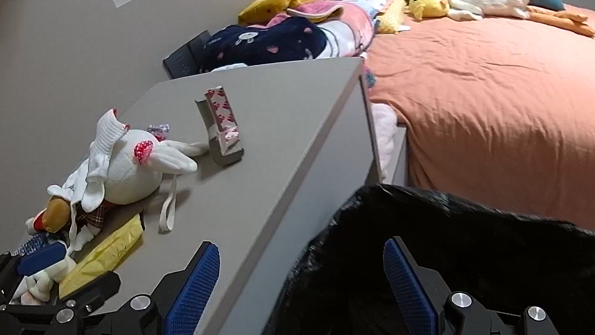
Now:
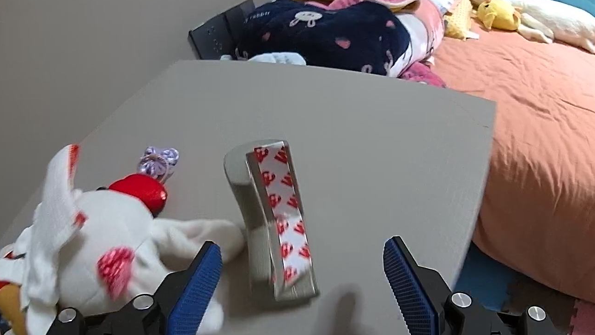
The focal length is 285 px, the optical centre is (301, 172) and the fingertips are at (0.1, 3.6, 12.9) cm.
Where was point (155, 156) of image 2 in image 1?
[155, 128]
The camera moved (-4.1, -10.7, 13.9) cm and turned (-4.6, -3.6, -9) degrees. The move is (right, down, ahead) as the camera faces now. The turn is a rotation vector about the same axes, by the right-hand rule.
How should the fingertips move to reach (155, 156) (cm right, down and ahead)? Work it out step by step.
In image 1: (155, 128)
Lens distortion: too large to triangulate
Depth by eye ≈ 22.9 cm
Right of the camera ≈ -13.0 cm
Down from the camera ≈ -1.4 cm
Offset = (right, down, depth) - fingertips = (-13.0, -1.4, 22.9) - (0.1, 3.6, 12.9) = (-13.1, -5.0, 10.0) cm
Between the fingers? no
